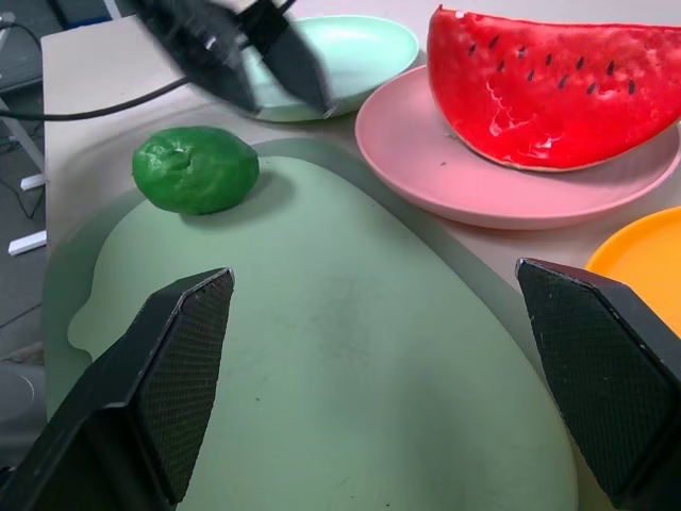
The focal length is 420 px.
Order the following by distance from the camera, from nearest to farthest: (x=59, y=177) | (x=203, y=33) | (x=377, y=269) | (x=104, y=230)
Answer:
(x=203, y=33) → (x=377, y=269) → (x=104, y=230) → (x=59, y=177)

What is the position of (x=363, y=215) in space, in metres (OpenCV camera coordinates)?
(0.017, -0.023, 0.248)

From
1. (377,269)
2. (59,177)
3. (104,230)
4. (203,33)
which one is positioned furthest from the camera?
(59,177)

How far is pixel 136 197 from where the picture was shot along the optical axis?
0.291 metres

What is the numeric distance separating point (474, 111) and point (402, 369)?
0.560 feet

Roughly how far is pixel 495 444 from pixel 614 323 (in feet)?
0.348

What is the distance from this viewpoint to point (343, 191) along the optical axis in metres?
0.264

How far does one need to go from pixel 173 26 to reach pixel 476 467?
0.649 ft

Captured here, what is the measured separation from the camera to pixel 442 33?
0.258 meters

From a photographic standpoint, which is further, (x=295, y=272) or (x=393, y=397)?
(x=295, y=272)

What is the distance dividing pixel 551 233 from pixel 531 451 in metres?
0.119

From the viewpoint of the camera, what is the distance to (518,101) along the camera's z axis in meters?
0.244

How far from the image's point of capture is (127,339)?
66 millimetres

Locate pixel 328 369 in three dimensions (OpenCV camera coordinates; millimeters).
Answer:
(-3, 51, 184)

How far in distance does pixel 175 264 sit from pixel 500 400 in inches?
7.13

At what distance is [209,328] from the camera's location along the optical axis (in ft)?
0.273

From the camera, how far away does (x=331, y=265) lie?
0.226 metres

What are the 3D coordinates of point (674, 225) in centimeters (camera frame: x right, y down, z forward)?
(16.2, -1.4, 19.7)

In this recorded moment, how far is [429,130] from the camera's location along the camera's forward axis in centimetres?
30.2

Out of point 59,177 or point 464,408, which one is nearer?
point 464,408

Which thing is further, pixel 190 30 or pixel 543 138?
pixel 543 138

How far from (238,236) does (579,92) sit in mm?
205

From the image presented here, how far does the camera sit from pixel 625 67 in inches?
8.24
